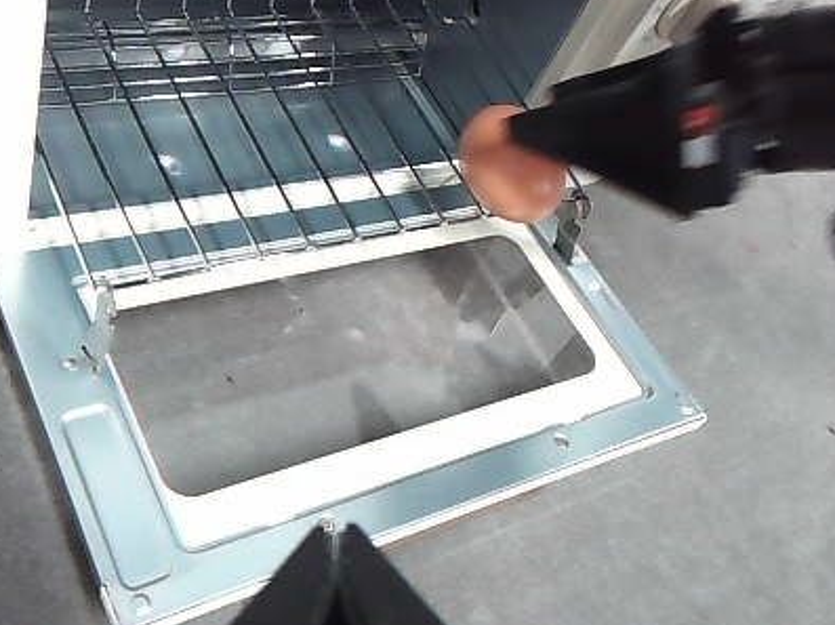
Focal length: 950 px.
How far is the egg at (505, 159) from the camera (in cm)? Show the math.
Physical size: about 5.3 cm
Opposite edges: (472, 116), (546, 213)
Size in the image = sqrt((546 - 472)^2 + (213 - 116)^2) = 122 px
Distance = focal length * physical size / size in the image = 950 * 5.3 / 122 = 41.3 cm
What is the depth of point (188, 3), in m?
0.54
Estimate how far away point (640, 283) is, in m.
0.57
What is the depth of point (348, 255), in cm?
48.2
